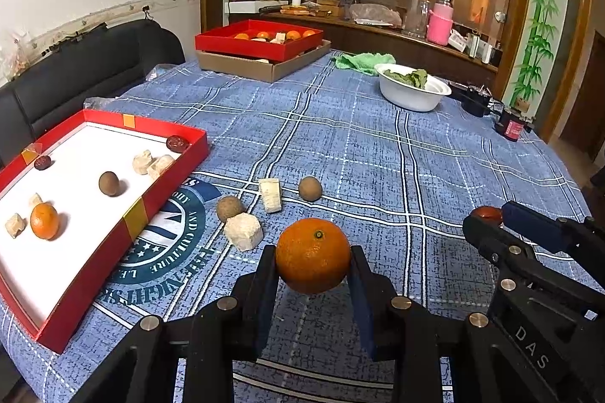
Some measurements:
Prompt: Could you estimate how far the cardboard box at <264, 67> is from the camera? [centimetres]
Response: 45.1 centimetres

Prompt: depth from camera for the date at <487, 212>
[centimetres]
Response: 13.5 centimetres

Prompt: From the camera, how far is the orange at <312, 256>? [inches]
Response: 4.0 inches

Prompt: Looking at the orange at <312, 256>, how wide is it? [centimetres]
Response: 3.2 centimetres

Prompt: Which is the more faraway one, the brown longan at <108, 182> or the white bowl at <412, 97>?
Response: The white bowl

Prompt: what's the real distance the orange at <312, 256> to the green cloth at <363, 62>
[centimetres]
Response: 59.0 centimetres

